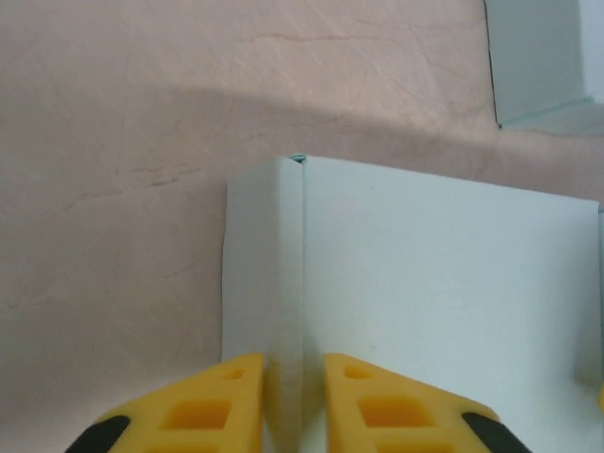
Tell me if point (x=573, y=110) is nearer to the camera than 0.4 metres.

Yes

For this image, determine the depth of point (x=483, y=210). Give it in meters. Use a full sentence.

Measured from the camera, point (x=483, y=210) is 0.126 metres away.

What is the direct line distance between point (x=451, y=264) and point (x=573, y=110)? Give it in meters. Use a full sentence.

The distance separating point (x=451, y=264) and point (x=573, y=110) is roughly 0.112 metres.

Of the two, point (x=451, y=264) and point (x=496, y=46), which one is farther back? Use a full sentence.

Seen from the camera, of point (x=451, y=264) and point (x=496, y=46) the further one is point (x=496, y=46).

